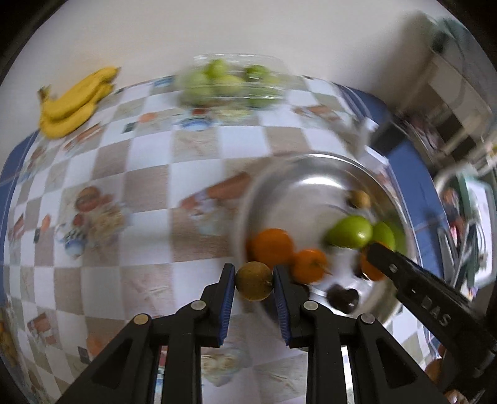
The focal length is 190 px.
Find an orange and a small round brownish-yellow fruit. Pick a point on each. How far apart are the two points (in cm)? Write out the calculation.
Orange: at (309, 264), depth ≈ 17.3 cm
Small round brownish-yellow fruit: at (254, 277), depth ≈ 11.6 cm
Gap across the image ≈ 5.4 cm
Depth gap = 17.3 − 11.6 = 5.7 cm
Distance = √(gap across the image² + depth gap²) = √(5.4² + 5.7²) = 7.9 cm
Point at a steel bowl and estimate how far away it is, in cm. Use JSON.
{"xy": [299, 195], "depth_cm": 23.0}
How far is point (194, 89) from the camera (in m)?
0.233
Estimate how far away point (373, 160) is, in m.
0.257
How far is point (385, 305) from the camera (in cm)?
17.8
